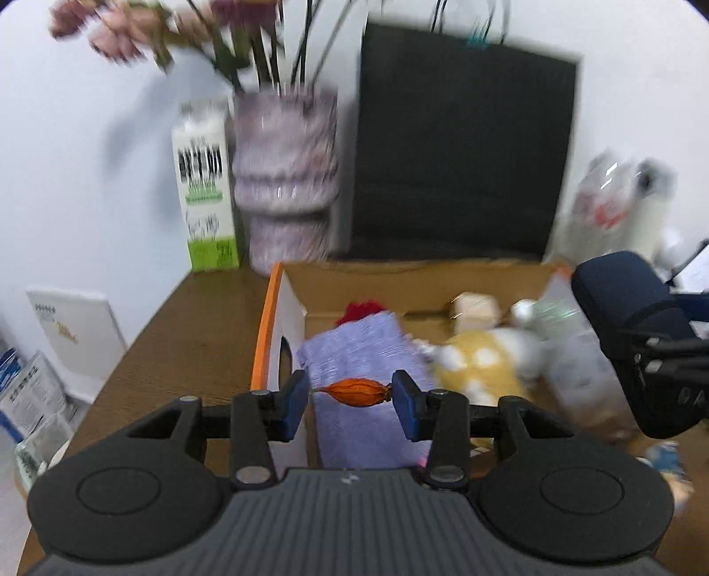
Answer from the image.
The depth of the spot at pixel (149, 272) exceeds that of the wood-grain desk @ (186, 346) by 0.264 metres.
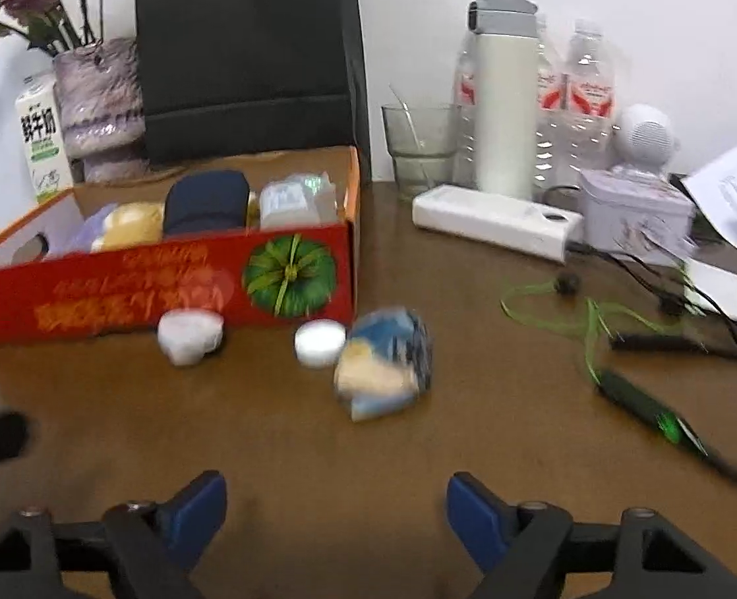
The depth of the spot at pixel (211, 179) exceeds that of the spot at pixel (243, 392) by 0.130 metres.
